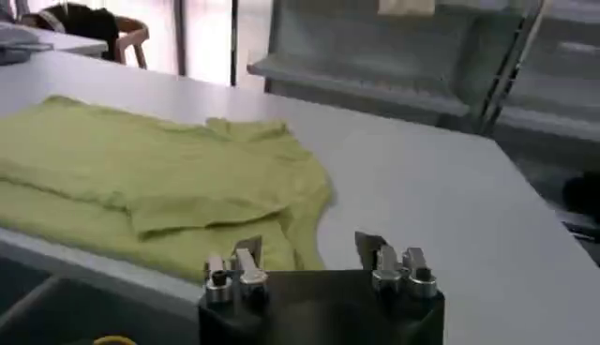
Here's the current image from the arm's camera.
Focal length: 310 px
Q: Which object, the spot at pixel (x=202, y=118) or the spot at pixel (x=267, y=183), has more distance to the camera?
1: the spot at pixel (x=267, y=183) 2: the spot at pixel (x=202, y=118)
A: 2: the spot at pixel (x=202, y=118)
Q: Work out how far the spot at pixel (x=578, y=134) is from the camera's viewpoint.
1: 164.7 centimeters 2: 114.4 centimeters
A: 2: 114.4 centimeters
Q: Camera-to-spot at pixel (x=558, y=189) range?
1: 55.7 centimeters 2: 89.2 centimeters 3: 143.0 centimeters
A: 3: 143.0 centimeters
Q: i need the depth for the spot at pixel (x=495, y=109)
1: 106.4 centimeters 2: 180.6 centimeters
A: 1: 106.4 centimeters
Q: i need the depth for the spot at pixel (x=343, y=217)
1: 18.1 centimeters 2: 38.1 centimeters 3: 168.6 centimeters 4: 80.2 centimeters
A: 2: 38.1 centimeters
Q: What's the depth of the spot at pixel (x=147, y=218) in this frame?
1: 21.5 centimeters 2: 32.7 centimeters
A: 2: 32.7 centimeters
